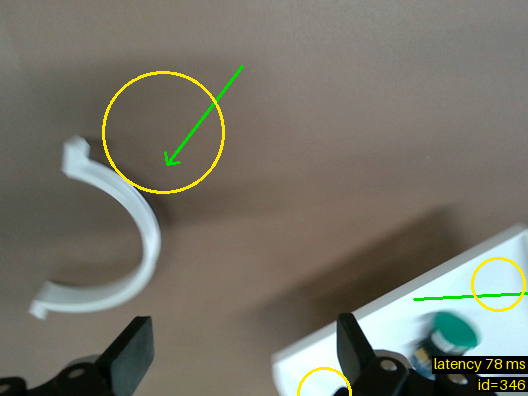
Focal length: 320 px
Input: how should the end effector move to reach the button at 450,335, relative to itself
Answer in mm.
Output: right 179 mm, down 72 mm, forward 121 mm
